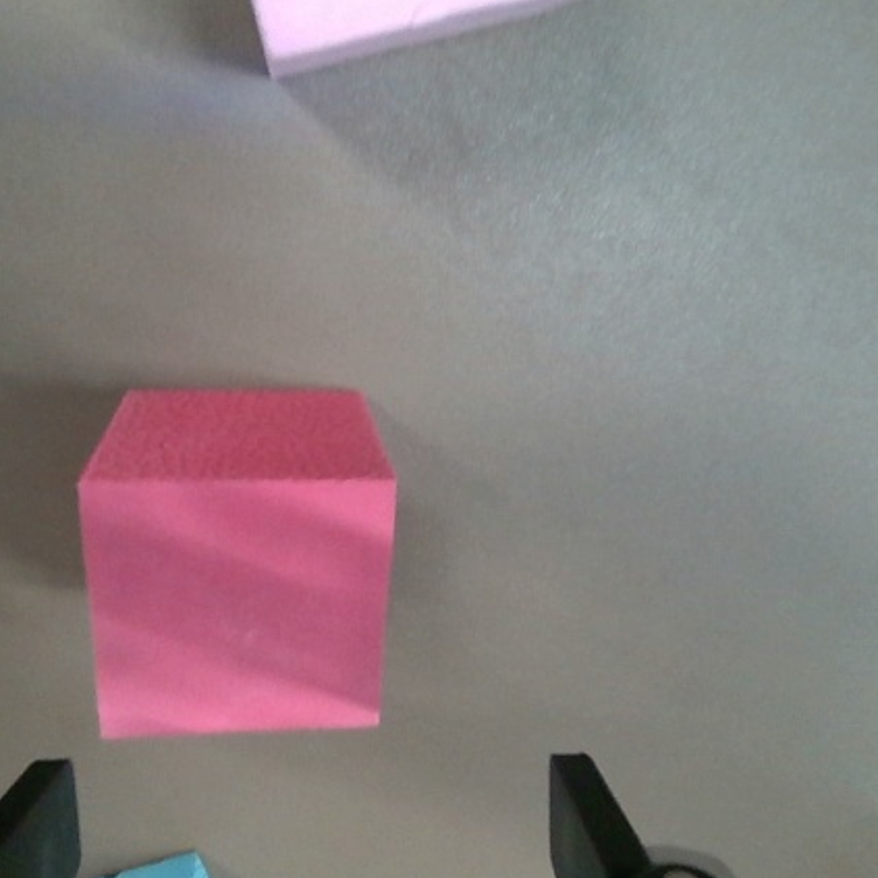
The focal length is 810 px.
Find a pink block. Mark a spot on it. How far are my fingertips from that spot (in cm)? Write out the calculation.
Where the fingertips would meet: pixel (315, 767), depth ≈ 16.4 cm
Pink block: pixel (235, 507), depth ≈ 15.1 cm
Ahead = object depth − fingertip depth = 15.1 − 16.4 = -1.3 cm
Right of the fingertips ≈ -1.4 cm
Down from the fingertips ≈ -5.4 cm
Distance = √(ahead² + right² + down²) = √((-1.3)² + (-1.4)² + (-5.4)²) = 5.7 cm
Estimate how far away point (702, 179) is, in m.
0.195
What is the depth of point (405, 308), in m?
0.199
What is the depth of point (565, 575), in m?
0.235
